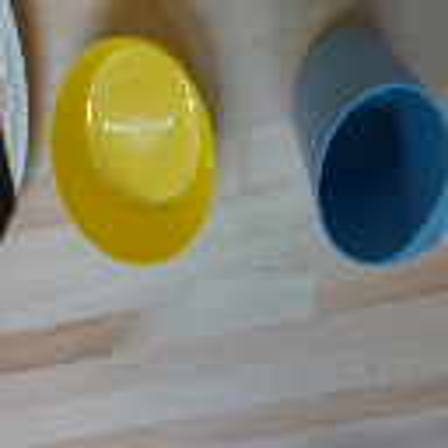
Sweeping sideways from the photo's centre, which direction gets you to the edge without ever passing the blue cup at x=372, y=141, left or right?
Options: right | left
left
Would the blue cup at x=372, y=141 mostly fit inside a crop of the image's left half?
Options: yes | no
no
